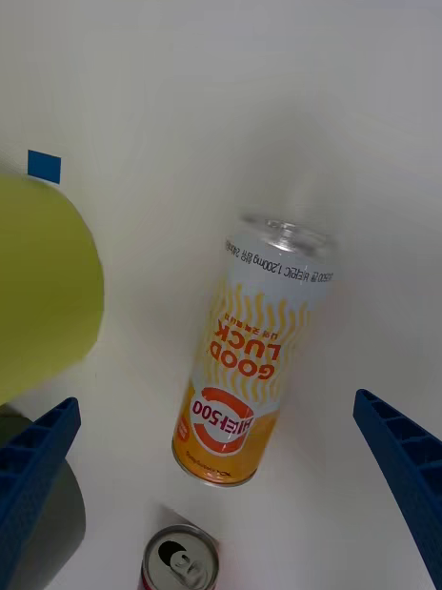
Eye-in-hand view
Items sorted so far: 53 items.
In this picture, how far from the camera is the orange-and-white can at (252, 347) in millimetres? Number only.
160
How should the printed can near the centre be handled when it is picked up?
Grip its sides gently to avoid denting.
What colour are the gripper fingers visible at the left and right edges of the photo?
The gripper fingers are dark blue.
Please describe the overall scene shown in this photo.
A tall printed drink can lies near the centre of a pale, plain surface. The top of another can is visible at the bottom edge, and two large rounded objects are partly in view on the left. The fingers of a gripper extend into the frame from both sides.
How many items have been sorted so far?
A total of 53 items have been sorted so far.
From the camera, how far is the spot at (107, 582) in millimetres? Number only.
346
